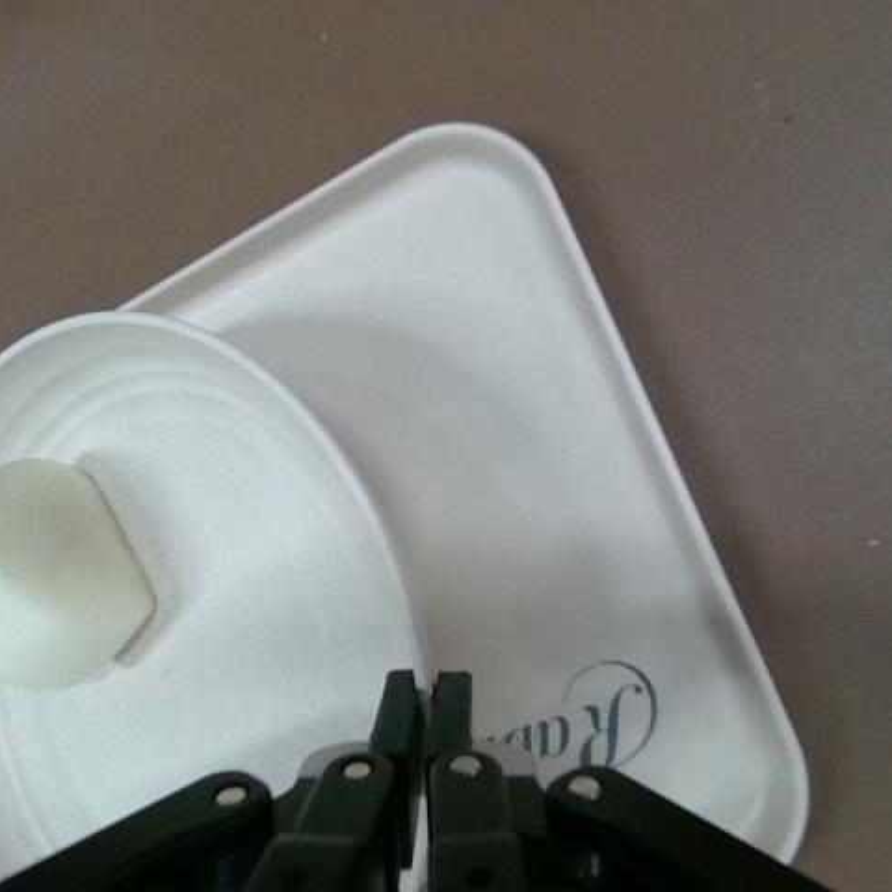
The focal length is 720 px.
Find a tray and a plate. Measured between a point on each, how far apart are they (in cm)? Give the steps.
Tray: pixel (420, 298), depth ≈ 21.1 cm
Plate: pixel (275, 632), depth ≈ 20.7 cm
Offset across the image ≈ 10.6 cm
Depth offset = 21.1 − 20.7 = 0.4 cm
Total distance = √(offset across the image² + depth offset²) = √(10.6² + 0.4²) = 10.6 cm
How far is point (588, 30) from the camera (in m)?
0.202
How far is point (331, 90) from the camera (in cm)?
22.7
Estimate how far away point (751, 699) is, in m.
0.178
